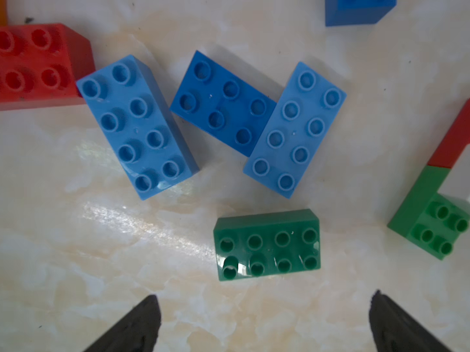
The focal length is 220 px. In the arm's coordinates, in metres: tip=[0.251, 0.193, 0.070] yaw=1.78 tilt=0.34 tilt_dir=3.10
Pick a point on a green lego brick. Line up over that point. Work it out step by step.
Green lego brick: pixel (265, 244)
Spot straight below the gripper: (263, 269)
Offset right in the picture ≈ 0.001 m
Offset up in the picture ≈ 0.014 m
Picture right, in the arm's axes = (cos(yaw), sin(yaw)) = (cos(1.78), sin(1.78)) = (-0.208, 0.978)
Picture up, in the arm's axes = (-sin(yaw), cos(yaw)) = (-0.978, -0.208)
Move = offset right * picture right + offset up * picture up = 0.001 * (-0.208, 0.978) + 0.014 * (-0.978, -0.208) = (-0.014, -0.002) m
Target = tip + move = (0.251, 0.193) + (-0.014, -0.002) = (0.237, 0.191) m
Distance to move = sqrt((-0.014)^2 + (-0.002)^2) = 0.014 m
Already lined up (within 0.02 m)? 0.014 < 0.02, so yes
